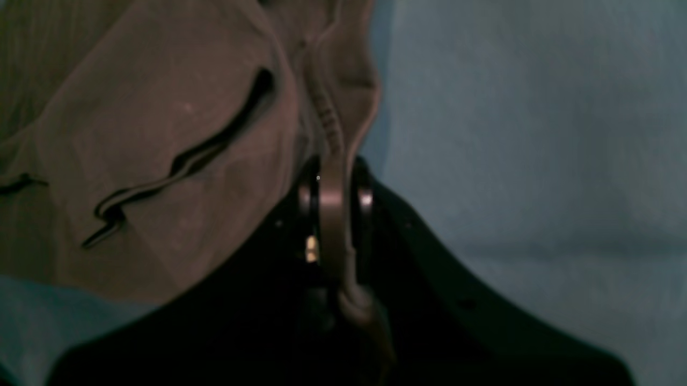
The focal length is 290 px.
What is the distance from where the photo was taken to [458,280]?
62 mm

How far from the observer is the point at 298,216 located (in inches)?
3.26

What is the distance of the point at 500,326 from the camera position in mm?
51

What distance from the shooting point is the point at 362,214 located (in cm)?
9.0

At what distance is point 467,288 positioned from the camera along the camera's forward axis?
59mm

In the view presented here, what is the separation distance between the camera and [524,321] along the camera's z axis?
5.2cm

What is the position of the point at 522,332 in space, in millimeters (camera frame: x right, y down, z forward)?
(31, 24, 50)

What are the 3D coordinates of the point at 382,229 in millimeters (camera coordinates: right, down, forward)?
(11, 10, 85)

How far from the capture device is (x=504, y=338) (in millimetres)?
49

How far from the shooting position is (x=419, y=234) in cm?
7.6

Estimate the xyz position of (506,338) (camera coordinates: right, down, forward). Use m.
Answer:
(0.027, 0.024, 0.049)

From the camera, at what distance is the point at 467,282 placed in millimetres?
61
